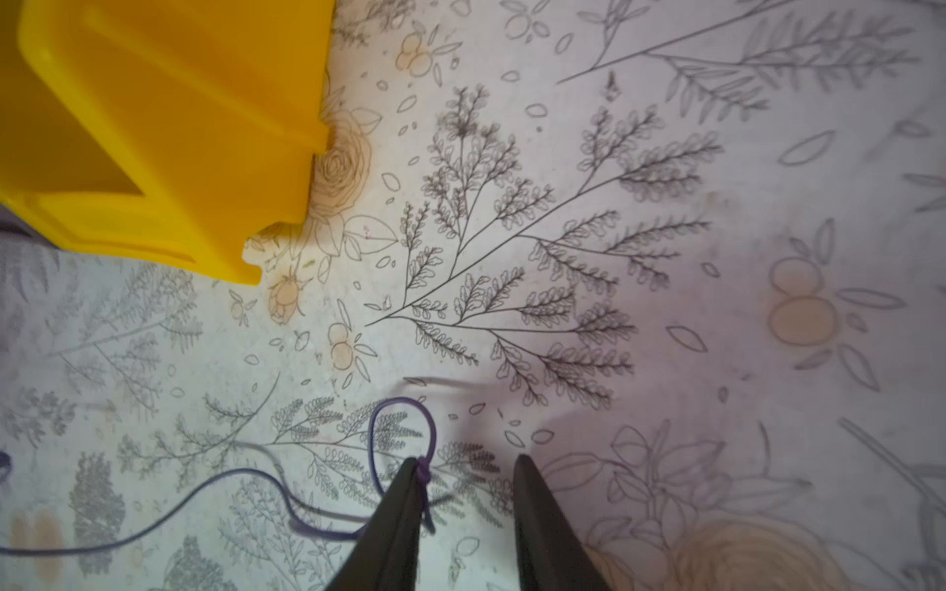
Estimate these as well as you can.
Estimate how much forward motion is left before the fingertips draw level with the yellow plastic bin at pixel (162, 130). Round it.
3 cm.
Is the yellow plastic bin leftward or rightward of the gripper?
left
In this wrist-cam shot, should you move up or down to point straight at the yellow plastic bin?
Nudge it up.
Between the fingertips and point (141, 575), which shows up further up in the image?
In the image, the fingertips appear further up.
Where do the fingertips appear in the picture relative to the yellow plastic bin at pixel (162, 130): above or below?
In the picture, the fingertips are below the yellow plastic bin at pixel (162, 130).
